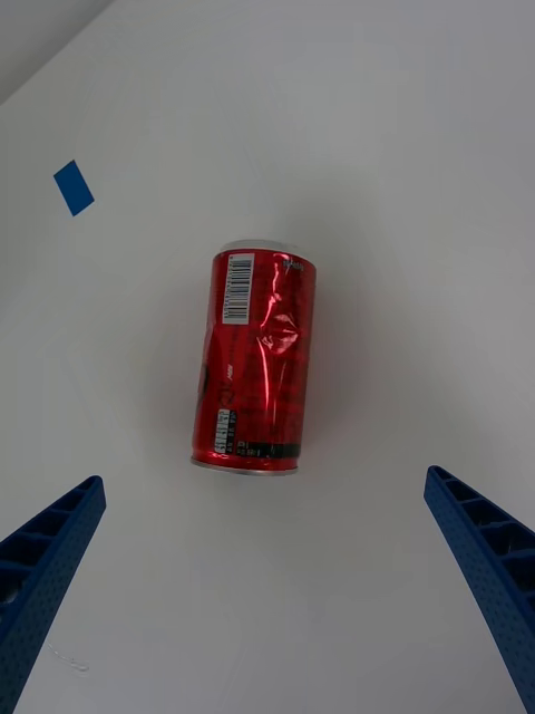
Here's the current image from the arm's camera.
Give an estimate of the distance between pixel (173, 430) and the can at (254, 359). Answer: 89mm.
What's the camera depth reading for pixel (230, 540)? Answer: 238mm.
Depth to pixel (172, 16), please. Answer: 291mm.
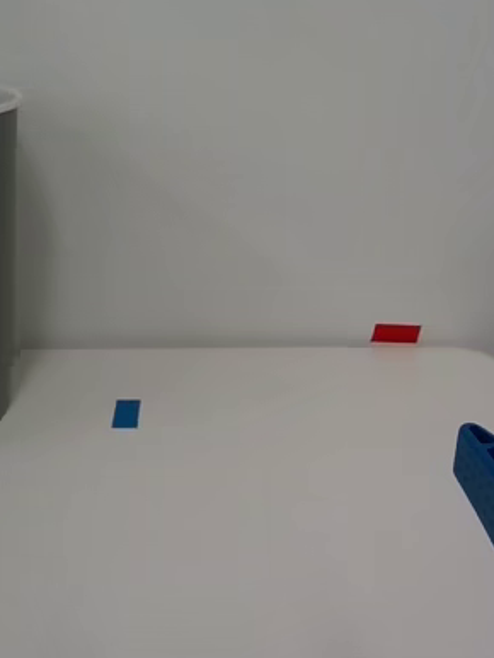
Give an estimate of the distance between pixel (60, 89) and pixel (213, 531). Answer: 342mm.
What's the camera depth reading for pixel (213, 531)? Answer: 412mm.
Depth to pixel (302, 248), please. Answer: 586mm.
